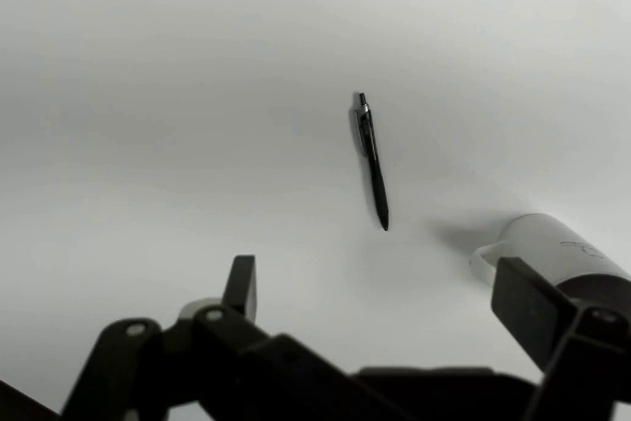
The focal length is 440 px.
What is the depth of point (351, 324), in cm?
52.2
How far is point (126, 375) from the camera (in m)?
0.092
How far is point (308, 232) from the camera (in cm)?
48.8
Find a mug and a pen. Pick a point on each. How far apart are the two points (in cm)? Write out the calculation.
Mug: pixel (535, 240), depth ≈ 38.3 cm
Pen: pixel (363, 112), depth ≈ 42.4 cm
Difference across the image ≈ 18.6 cm
Depth difference = 42.4 - 38.3 = 4.1 cm
Total distance = √(difference across the image² + depth difference²) = √(18.6² + 4.1²) = 19.0 cm
